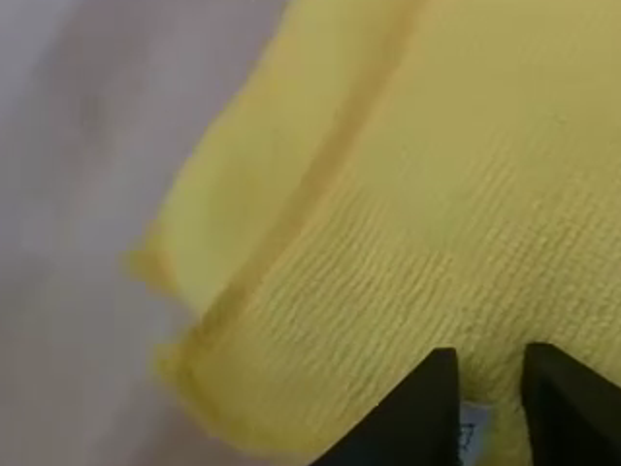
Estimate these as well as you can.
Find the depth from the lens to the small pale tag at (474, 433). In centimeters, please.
10.8
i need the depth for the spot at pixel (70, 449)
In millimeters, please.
161
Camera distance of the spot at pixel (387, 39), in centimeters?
13.5
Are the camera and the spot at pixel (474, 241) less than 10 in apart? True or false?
True
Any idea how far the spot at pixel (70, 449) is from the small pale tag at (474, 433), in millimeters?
102
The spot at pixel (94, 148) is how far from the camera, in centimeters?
17.5
